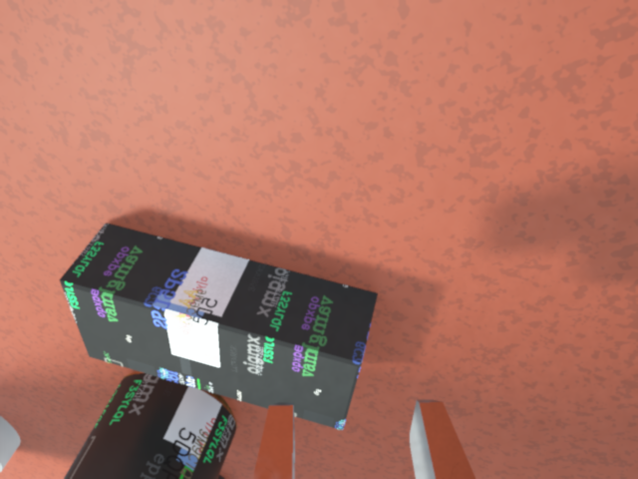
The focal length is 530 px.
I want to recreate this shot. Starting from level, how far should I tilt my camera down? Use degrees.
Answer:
44 deg
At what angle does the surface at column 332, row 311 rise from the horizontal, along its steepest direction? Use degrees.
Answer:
90 deg
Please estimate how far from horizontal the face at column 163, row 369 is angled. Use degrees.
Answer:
0 deg
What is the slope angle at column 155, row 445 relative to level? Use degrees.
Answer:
90 deg
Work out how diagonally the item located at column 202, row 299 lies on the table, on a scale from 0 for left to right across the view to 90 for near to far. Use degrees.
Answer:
6 deg
